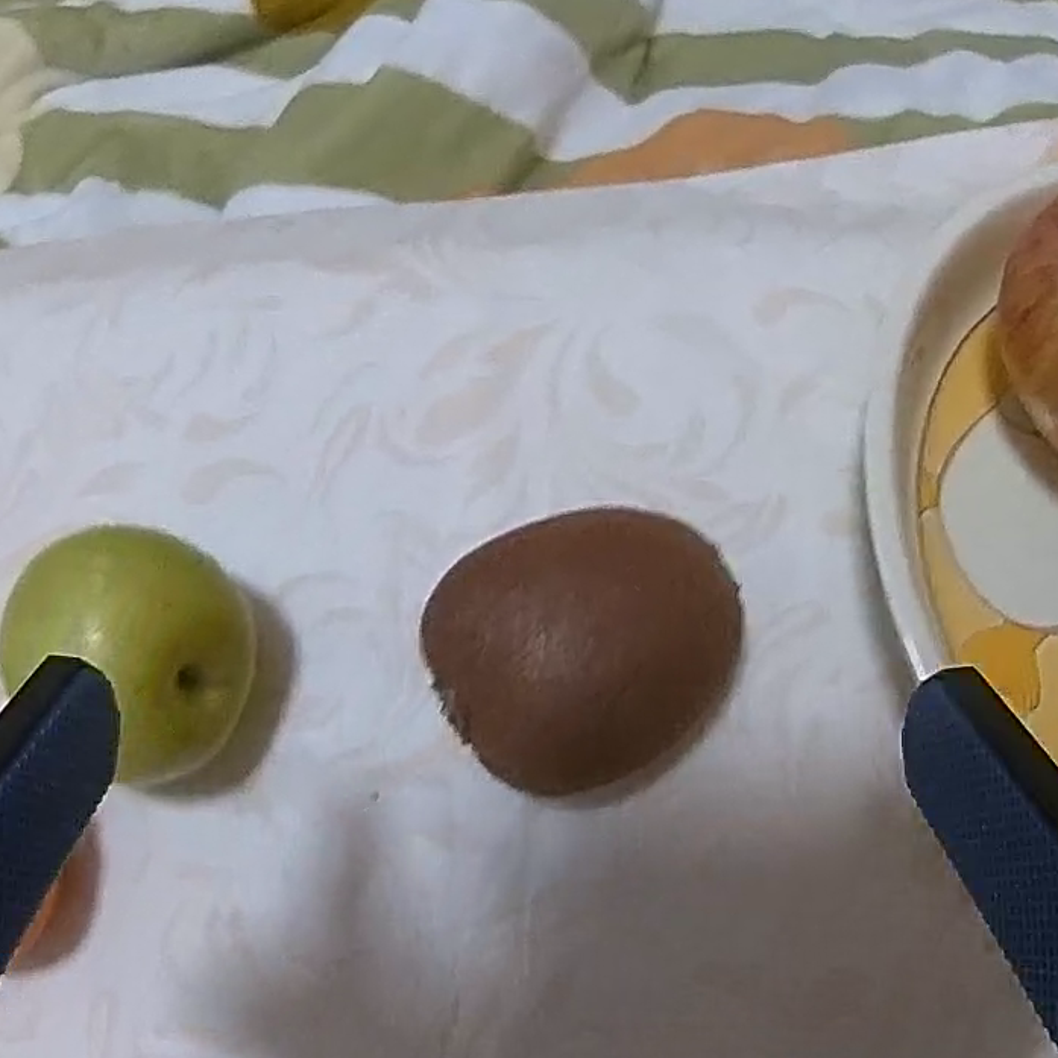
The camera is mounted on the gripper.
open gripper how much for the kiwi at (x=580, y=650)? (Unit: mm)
61 millimetres

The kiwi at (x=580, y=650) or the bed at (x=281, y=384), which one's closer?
the kiwi

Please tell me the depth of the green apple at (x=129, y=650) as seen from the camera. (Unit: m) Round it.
0.16 metres

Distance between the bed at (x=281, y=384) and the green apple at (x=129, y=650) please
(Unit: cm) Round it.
9 centimetres

